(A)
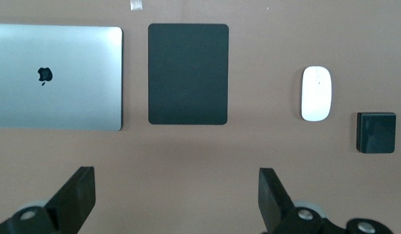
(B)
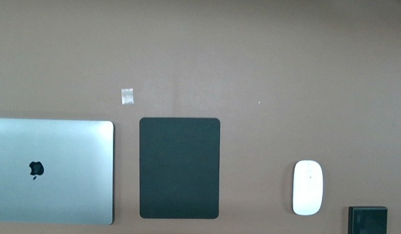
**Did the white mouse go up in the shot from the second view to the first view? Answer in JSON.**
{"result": "yes"}

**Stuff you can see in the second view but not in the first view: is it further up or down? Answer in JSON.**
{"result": "up"}

